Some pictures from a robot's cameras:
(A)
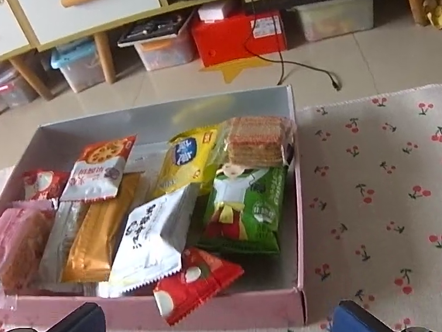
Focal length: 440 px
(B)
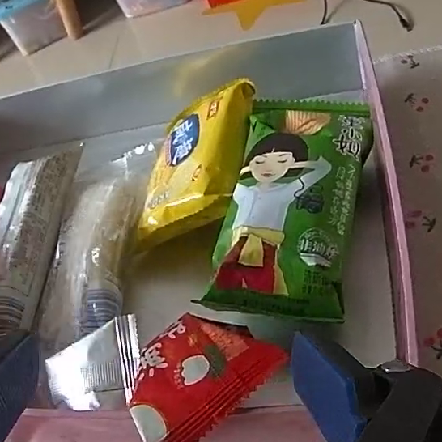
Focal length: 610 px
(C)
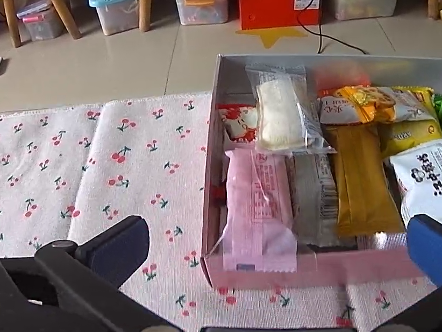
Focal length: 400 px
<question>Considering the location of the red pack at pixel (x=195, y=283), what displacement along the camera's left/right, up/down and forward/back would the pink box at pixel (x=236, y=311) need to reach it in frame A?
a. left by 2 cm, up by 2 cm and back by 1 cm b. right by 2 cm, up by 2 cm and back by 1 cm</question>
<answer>a</answer>
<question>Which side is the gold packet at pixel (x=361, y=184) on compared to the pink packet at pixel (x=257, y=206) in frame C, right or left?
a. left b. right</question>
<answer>b</answer>
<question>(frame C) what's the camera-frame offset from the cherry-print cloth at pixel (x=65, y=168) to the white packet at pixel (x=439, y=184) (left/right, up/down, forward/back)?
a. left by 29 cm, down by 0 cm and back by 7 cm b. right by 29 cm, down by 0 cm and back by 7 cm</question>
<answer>b</answer>
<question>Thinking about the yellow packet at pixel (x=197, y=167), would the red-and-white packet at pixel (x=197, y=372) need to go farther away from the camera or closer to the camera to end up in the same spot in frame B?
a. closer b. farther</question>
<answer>b</answer>
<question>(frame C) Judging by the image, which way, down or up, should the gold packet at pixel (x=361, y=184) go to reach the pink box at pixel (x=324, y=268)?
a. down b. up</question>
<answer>a</answer>
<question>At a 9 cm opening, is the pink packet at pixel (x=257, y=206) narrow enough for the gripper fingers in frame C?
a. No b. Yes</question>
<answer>b</answer>
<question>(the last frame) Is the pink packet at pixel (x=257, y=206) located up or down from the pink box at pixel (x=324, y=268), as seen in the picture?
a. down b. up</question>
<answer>b</answer>
